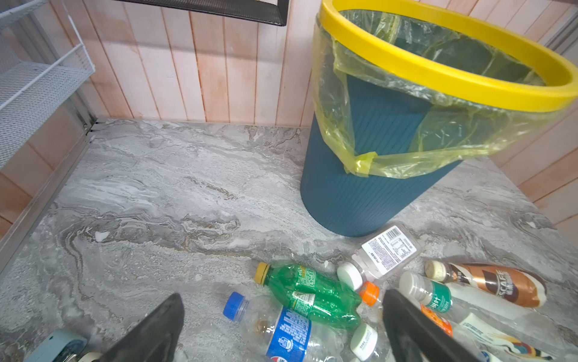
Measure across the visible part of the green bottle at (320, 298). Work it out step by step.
Actual span: about 15.4 cm
Edges: (256, 271), (358, 314)
Apparent span = sqrt((358 - 256)^2 + (314 - 271)^2) = 111 px
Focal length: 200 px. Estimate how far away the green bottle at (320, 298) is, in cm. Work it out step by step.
Depth = focal length * actual span / apparent span = 200 * 15.4 / 111 = 27.7 cm
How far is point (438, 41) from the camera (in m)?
0.319
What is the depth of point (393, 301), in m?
0.085
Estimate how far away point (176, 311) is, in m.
0.087
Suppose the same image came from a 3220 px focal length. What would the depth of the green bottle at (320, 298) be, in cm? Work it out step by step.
Depth = focal length * actual span / apparent span = 3220 * 15.4 / 111 = 446.7 cm
